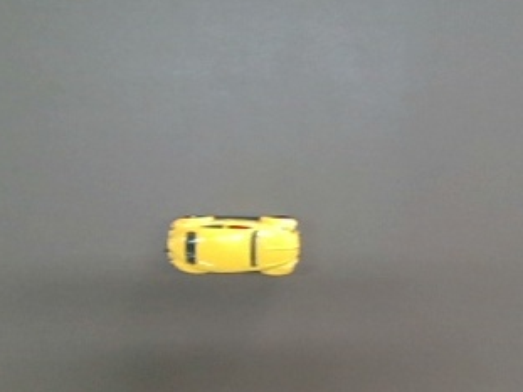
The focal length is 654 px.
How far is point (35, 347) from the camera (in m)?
0.548
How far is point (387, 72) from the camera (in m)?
0.542
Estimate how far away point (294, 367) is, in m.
0.562
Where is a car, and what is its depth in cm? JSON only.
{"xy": [232, 247], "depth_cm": 51.7}
